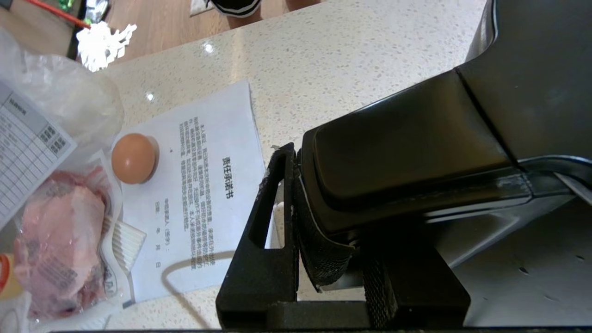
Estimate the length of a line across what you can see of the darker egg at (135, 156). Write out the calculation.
Real span ≈ 5.8 cm
Endpoints: (135, 132), (135, 184)
Span in pixels = 184 − 132 = 52 px
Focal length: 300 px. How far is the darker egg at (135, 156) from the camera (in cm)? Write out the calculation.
Distance = focal length × real span ÷ span in pixels = 300 × 5.8 ÷ 52 = 33.5 cm
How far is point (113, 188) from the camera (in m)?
0.356
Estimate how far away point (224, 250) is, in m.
0.293
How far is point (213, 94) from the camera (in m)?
0.356
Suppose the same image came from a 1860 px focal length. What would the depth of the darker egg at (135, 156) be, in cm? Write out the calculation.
Distance = focal length × real span ÷ span in pixels = 1860 × 5.8 ÷ 52 = 207.5 cm
